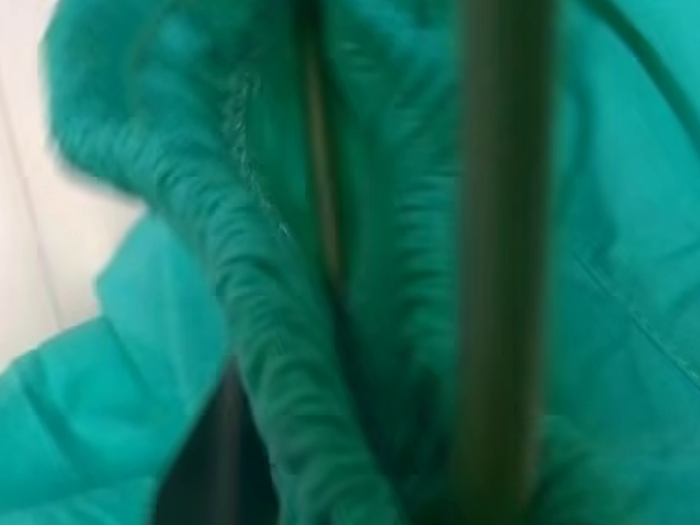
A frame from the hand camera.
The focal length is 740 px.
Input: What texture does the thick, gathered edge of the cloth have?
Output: Ribbed with small wrinkles
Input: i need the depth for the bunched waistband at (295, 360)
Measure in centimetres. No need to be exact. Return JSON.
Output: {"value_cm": 6}
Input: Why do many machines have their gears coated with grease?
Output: Grease reduces friction and wear between the gear teeth as they turn.
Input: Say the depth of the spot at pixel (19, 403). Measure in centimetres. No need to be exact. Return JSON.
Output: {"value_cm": 12}
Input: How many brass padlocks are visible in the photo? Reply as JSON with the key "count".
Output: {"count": 0}
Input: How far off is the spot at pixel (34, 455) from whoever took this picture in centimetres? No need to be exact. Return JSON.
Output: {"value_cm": 12}
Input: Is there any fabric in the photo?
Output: Yes, green or teal fabric fills most of the view.
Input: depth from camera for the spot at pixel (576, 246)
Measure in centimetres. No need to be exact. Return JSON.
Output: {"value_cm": 13}
